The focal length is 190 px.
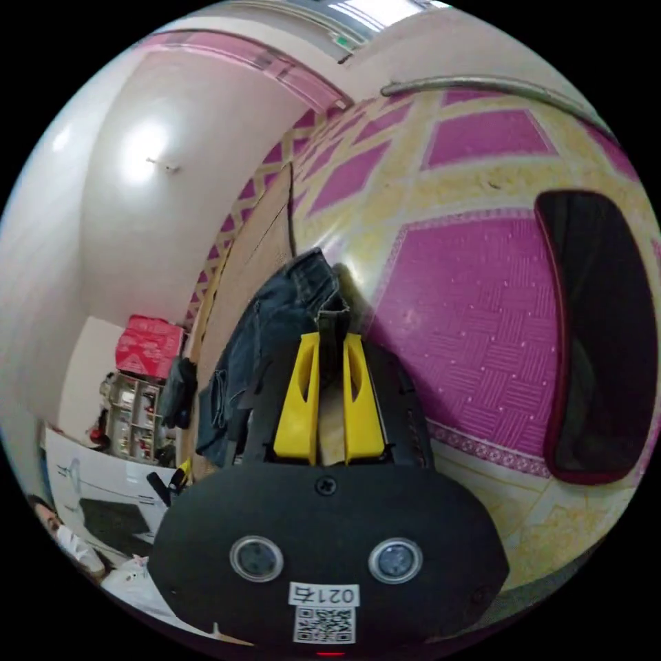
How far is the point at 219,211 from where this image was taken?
1.550 m

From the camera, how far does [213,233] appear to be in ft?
5.691

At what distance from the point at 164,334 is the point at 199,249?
1.694 metres

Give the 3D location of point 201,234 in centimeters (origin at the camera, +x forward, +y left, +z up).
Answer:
(169.2, 145.6, 112.4)

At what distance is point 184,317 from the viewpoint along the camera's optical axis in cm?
264.5

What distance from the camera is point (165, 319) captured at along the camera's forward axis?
8.375 ft

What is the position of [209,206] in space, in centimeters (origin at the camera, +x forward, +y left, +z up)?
(146.9, 124.3, 130.9)

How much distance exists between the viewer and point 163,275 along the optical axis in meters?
1.943

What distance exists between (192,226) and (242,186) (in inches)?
28.40

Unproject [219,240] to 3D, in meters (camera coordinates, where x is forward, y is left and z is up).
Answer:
(1.818, 1.277, 1.072)

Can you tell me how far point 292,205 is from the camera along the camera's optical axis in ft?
1.857

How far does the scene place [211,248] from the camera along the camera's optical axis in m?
1.864

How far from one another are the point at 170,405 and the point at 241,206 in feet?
6.045

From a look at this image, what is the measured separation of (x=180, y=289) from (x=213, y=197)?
1.444 m

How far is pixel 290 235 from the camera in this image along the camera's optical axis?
1.506 feet

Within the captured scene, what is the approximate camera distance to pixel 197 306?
2516 millimetres
